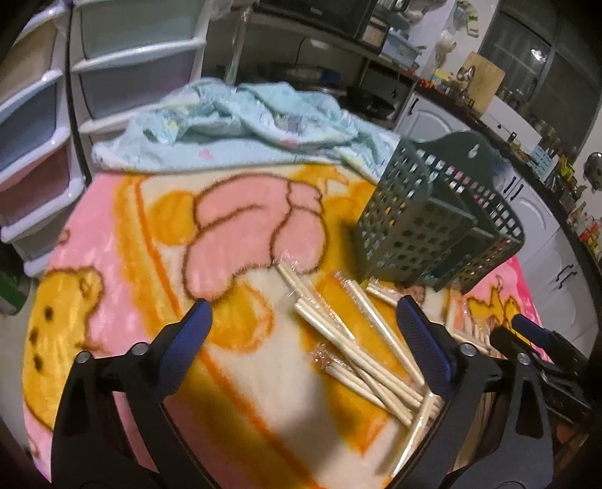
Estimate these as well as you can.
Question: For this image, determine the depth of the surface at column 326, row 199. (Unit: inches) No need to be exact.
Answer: Around 11 in.

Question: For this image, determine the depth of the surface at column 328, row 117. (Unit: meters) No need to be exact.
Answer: Around 0.33 m.

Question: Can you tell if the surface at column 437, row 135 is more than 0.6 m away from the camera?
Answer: Yes.

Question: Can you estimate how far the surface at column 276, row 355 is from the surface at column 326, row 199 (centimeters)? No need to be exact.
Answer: Around 19 cm.

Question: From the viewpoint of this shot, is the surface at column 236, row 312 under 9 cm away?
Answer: No.

